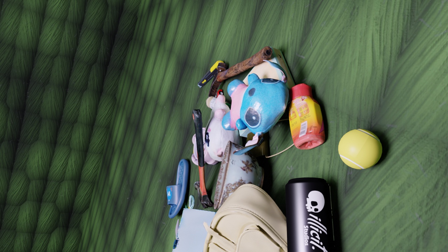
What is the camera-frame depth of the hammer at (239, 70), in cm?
89.6
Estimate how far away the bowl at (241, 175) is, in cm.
74.5
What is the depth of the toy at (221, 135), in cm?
87.5
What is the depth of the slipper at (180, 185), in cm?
113.8
